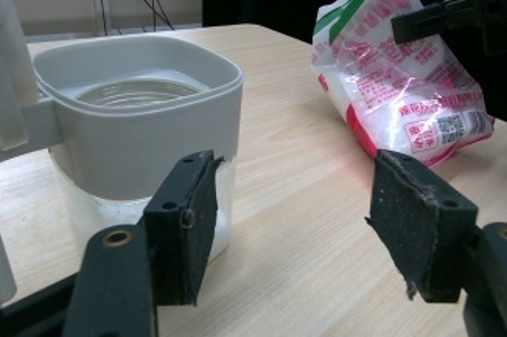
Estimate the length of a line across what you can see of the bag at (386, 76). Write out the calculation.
Real span: about 10.7 cm
Endpoints: (337, 111), (441, 39)
Span in pixels = sqrt((441 - 337)^2 + (111 - 39)^2) = 126 px
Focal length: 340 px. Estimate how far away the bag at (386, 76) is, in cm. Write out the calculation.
Depth = focal length * real span / span in pixels = 340 * 10.7 / 126 = 28.9 cm
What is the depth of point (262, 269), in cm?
18.6
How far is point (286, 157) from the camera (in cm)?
28.3
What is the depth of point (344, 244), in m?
0.210
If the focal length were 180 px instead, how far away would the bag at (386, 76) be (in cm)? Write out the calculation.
Depth = focal length * real span / span in pixels = 180 * 10.7 / 126 = 15.3 cm
